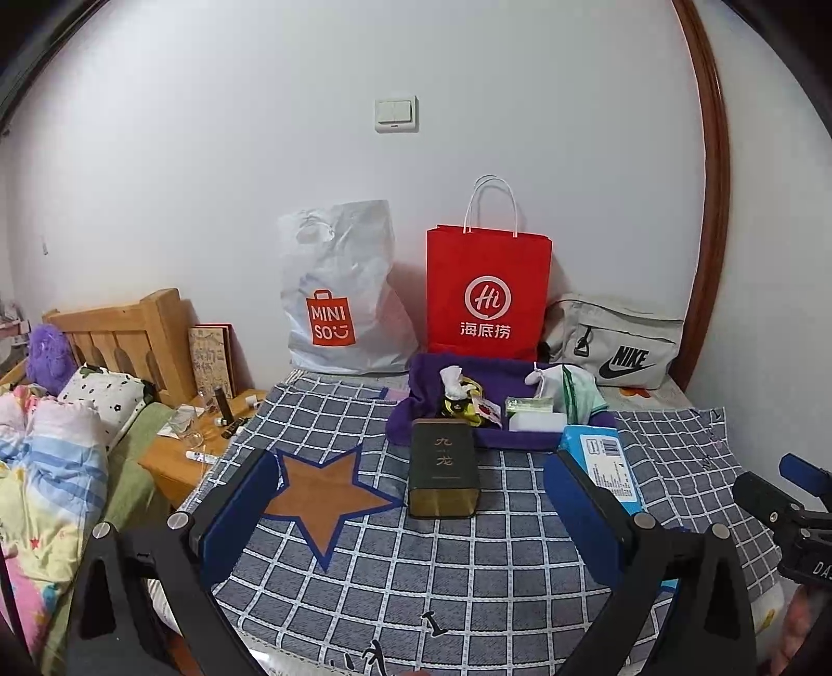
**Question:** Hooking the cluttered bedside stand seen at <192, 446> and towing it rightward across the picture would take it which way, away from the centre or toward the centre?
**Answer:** Toward the centre.

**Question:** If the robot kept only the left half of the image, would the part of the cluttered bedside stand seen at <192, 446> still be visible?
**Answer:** Yes.

